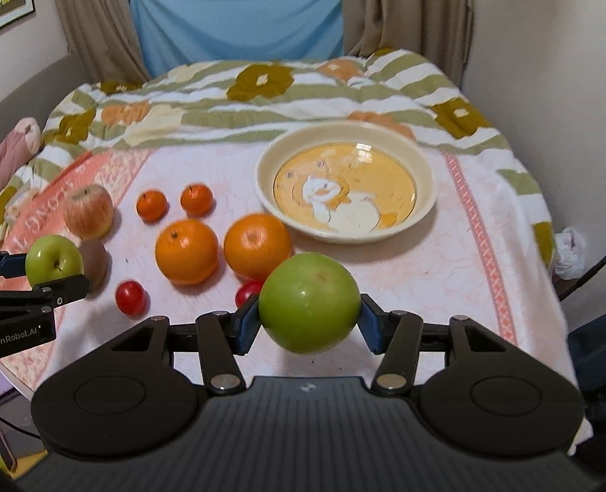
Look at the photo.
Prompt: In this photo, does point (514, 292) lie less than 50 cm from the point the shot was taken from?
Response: yes

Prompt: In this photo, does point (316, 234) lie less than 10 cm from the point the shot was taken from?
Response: no

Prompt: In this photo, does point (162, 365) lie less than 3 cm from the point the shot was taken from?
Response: no

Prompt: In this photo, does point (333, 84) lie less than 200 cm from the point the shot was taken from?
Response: yes

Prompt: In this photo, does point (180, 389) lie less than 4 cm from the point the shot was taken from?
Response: no

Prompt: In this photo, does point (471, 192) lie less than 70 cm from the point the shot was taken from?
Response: yes

